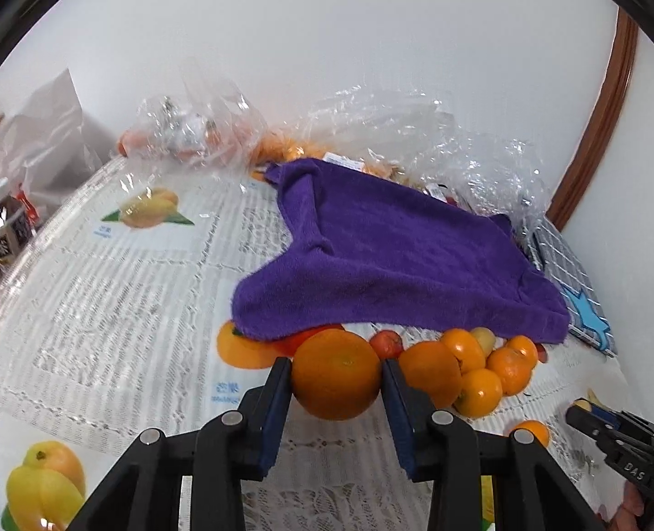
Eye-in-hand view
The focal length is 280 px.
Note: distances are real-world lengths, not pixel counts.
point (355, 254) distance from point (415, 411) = 18.6 centimetres.
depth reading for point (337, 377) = 9.9 centimetres.
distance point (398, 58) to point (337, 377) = 51.2 centimetres.
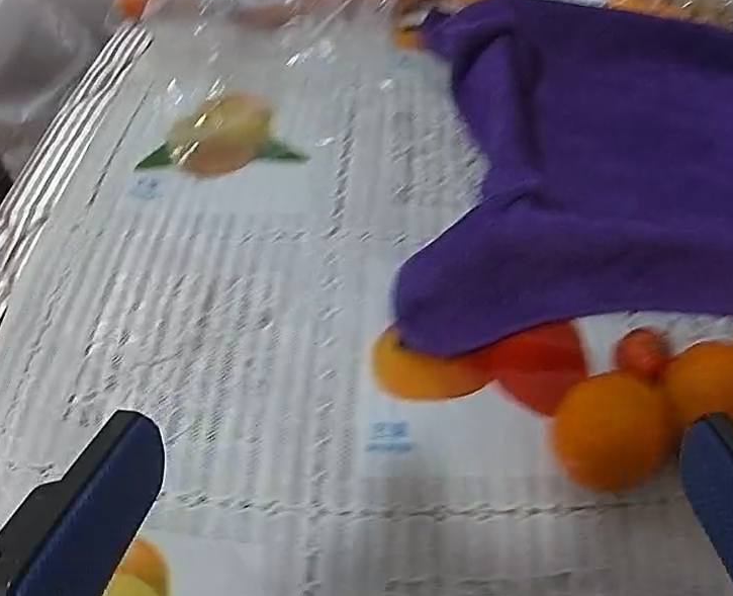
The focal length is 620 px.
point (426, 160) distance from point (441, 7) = 17.7 centimetres.
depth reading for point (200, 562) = 18.4 centimetres.
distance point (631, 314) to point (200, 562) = 19.0 centimetres.
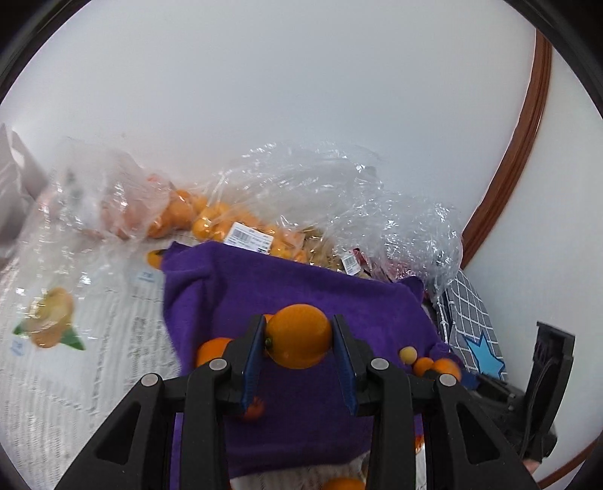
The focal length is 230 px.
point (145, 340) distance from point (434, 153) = 59.3 centimetres.
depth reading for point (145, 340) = 15.9 centimetres.
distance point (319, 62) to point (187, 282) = 36.7 centimetres.
